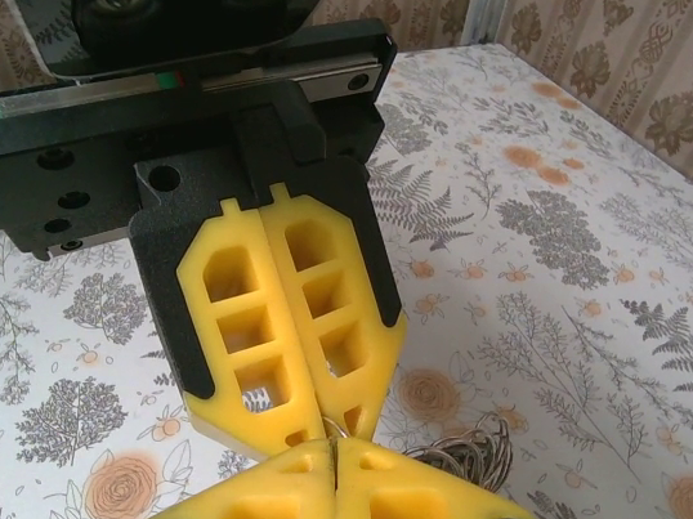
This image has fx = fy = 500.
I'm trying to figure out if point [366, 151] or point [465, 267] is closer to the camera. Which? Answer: Point [366, 151].
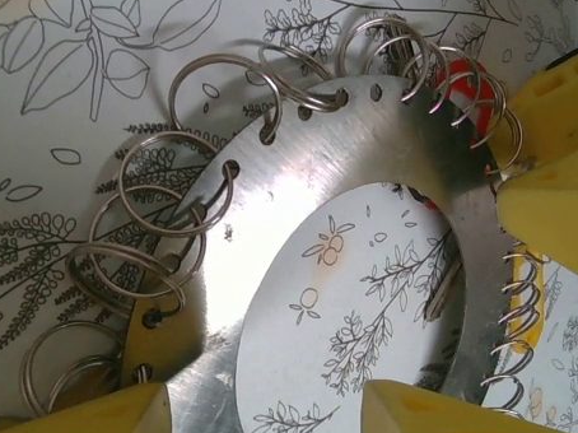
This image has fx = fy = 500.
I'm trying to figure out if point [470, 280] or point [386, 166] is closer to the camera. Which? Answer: Point [386, 166].
